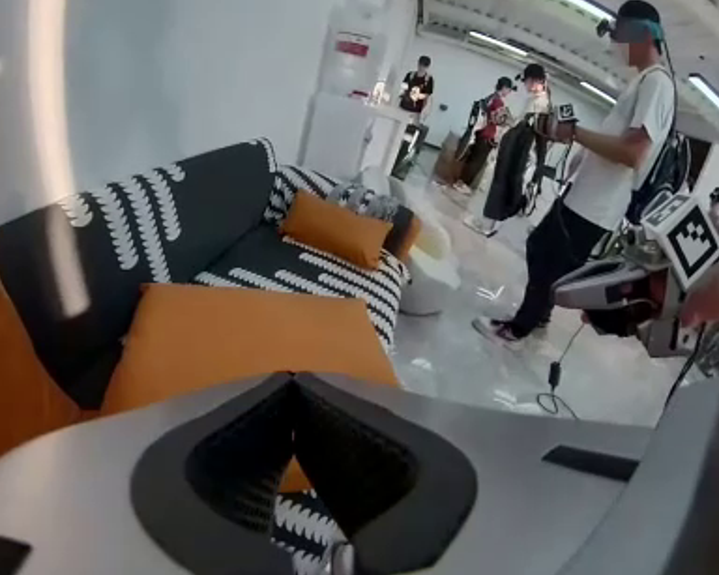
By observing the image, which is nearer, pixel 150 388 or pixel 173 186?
pixel 150 388

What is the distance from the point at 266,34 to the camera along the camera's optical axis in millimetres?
645

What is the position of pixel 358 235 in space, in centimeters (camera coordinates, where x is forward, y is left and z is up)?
(91.9, 0.0, 16.9)

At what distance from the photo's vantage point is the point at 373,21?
99.4 cm

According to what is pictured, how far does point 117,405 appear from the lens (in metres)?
0.316

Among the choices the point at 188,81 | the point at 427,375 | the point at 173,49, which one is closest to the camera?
the point at 173,49

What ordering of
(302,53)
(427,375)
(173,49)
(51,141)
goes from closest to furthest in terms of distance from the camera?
(51,141), (173,49), (302,53), (427,375)

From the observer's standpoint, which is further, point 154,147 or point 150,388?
point 154,147

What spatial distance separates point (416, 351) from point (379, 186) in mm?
826

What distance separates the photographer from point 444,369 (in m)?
1.370

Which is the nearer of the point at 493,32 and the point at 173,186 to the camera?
the point at 173,186

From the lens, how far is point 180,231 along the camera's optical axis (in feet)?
1.882

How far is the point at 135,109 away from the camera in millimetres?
375

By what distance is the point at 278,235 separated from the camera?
0.950 m

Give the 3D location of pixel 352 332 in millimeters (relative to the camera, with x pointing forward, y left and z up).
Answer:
(590, 12, -92)

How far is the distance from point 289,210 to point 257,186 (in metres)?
0.143

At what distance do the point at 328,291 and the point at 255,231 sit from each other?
36.2 cm

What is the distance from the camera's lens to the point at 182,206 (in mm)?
560

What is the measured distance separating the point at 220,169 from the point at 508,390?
161.6 centimetres

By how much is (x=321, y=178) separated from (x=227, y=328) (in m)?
0.728

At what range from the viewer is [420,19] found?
4001 mm

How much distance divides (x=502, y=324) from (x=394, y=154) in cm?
161.9

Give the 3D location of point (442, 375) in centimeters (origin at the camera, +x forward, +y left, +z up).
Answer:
(134.0, -38.9, -40.6)
